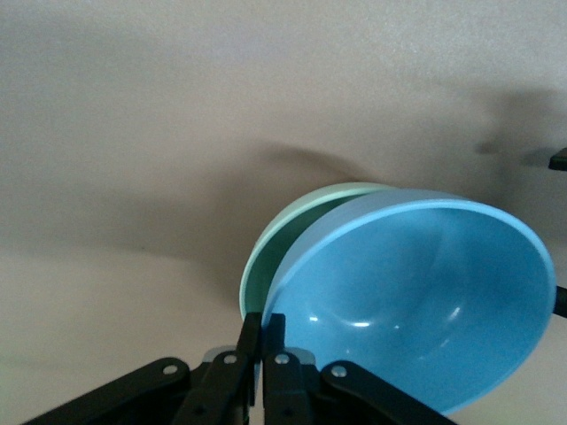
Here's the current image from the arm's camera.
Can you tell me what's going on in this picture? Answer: A black gripper is at the rim of a light blue bowl that overlaps a pale green one, against a plain, light grey-beige surface.
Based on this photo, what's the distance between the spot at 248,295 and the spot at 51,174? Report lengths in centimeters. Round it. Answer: roughly 15 centimetres
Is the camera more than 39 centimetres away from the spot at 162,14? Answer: no
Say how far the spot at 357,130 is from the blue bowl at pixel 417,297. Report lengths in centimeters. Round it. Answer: About 11 centimetres apart.
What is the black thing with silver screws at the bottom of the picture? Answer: A robot gripper
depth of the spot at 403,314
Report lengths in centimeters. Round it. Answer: Approximately 20 centimetres.
